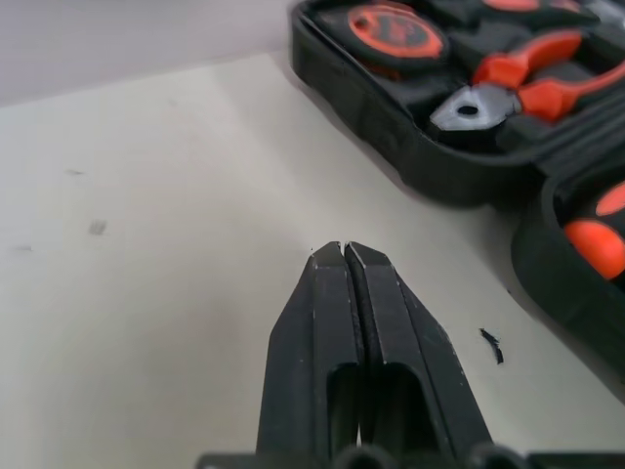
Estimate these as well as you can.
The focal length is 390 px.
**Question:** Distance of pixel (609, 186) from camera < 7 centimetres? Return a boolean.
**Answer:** false

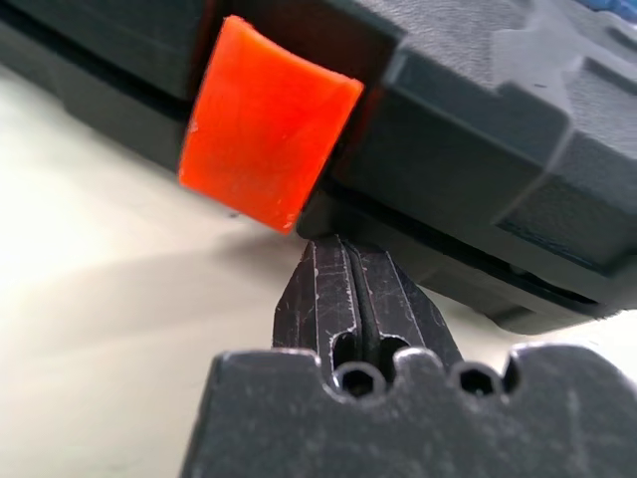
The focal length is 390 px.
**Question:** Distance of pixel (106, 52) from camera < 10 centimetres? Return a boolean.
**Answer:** true

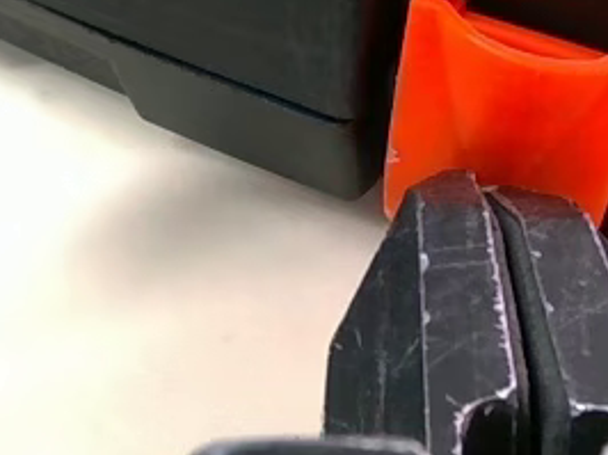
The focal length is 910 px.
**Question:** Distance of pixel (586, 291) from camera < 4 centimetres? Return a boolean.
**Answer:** false

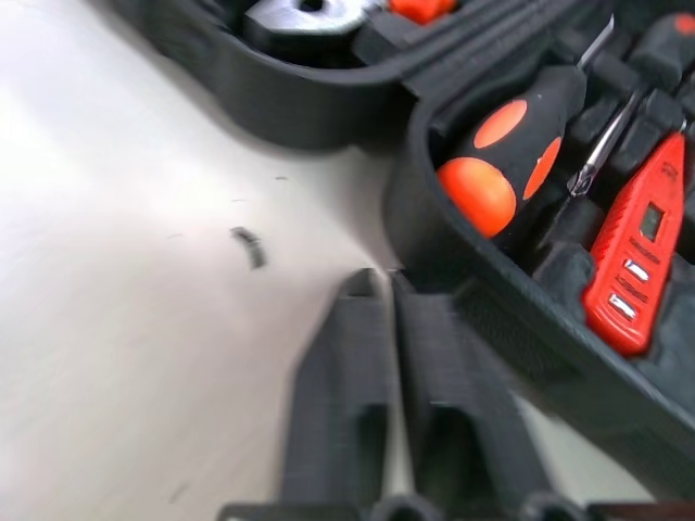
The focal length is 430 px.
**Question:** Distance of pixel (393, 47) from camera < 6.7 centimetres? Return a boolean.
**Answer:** false

